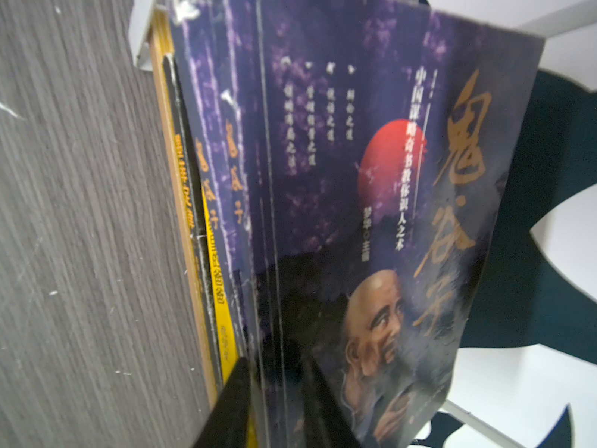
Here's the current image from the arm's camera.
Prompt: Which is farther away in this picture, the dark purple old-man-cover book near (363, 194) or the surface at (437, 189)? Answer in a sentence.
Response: The surface at (437, 189) is deeper.

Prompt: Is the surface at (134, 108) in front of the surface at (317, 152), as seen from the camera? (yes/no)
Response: No

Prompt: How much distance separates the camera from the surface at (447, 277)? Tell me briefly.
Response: Roughly 12.9 centimeters from the viewpoint.

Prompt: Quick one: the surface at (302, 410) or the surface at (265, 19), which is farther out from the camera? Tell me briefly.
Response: Farther: the surface at (302, 410)

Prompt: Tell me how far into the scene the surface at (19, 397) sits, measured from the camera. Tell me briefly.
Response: Roughly 11.0 centimeters.

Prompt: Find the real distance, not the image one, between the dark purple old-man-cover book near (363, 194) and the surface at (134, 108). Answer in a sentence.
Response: My estimate is 12.2 centimeters.

